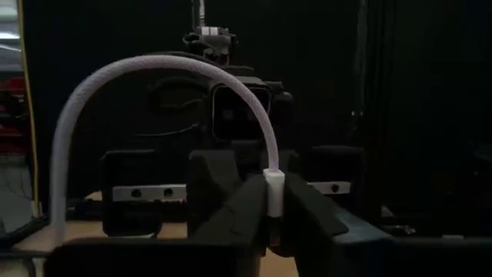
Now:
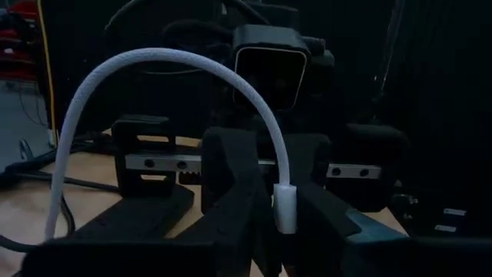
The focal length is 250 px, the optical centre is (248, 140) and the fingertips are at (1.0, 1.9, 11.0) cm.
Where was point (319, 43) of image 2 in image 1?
[277, 85]
